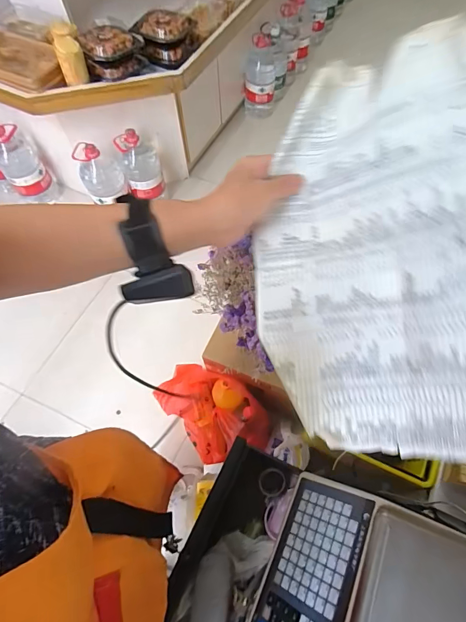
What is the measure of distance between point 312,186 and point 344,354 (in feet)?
0.611

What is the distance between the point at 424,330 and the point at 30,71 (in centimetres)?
148.2

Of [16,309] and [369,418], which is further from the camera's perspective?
[16,309]

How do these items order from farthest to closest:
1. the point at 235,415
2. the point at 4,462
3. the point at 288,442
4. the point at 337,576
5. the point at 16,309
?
the point at 16,309 > the point at 235,415 > the point at 288,442 > the point at 337,576 > the point at 4,462

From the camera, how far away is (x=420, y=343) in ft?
1.062

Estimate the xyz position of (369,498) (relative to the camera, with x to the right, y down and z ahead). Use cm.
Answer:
(18.1, 24.8, 44.5)

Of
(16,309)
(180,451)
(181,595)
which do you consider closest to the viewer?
(181,595)

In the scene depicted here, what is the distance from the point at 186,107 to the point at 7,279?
57.52 inches

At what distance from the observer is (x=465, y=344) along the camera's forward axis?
0.973 ft

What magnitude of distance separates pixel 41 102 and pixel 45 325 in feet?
2.512

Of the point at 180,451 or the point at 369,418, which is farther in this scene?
the point at 180,451

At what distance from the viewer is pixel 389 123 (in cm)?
34.7

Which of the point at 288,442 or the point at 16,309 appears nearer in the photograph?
the point at 288,442

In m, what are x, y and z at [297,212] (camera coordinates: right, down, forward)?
(0.074, -0.109, 0.406)

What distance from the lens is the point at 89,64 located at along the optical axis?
1270 mm

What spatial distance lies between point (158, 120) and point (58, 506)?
1.475m

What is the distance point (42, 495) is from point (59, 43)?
52.75 inches

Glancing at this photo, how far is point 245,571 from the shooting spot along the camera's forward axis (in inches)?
23.70

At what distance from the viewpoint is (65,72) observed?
1251 mm

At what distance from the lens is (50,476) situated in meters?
0.327

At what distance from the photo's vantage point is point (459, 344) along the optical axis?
0.985 feet

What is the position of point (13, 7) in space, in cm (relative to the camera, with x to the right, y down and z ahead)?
(-73.6, -103.0, 138.6)

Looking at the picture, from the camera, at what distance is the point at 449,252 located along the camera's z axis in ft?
0.996
